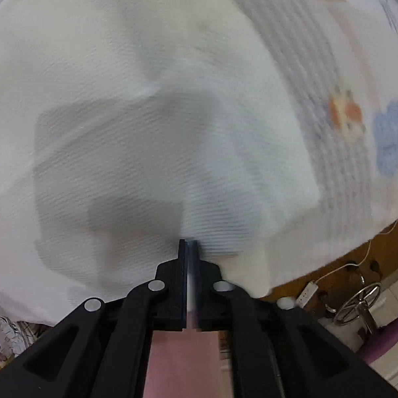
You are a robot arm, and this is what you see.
Taking depth into account, the spot at x=101, y=141 and the spot at x=124, y=164 are 1.8 centimeters apart.
How much farther the spot at x=244, y=185 is than the spot at x=152, y=304 from the camera: 4.0 centimeters.
The spot at x=57, y=297 lies at a distance from the spot at x=92, y=224 of about 12.1 centimeters.
The distance between the lens and the spot at x=124, y=164 is 10.5 centimeters.
Of the spot at x=57, y=297 and the spot at x=92, y=224, the lower depth value goes to the spot at x=92, y=224.
